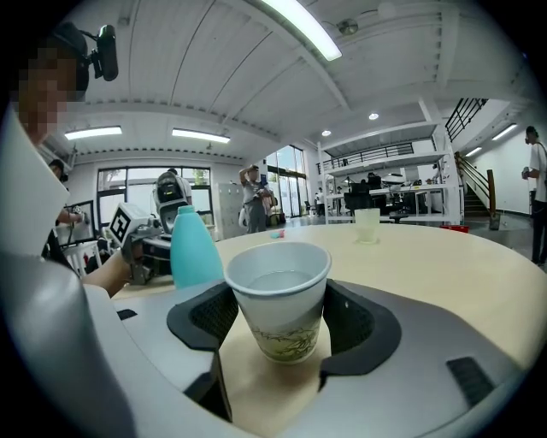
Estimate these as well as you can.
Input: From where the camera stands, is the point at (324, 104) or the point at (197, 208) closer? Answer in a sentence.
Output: The nearer to the camera, of the point at (324, 104) and the point at (197, 208), is the point at (324, 104).
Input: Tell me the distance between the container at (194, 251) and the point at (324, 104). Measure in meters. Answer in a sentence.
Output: The distance of the container at (194, 251) from the point at (324, 104) is about 3.18 metres.
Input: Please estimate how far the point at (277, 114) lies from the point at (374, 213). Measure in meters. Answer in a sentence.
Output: The segment joining the point at (277, 114) and the point at (374, 213) has a length of 2.98 metres.
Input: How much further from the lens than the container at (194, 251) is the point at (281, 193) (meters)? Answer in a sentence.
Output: Relative to the camera, the point at (281, 193) is deeper than the container at (194, 251) by 5.10 metres.
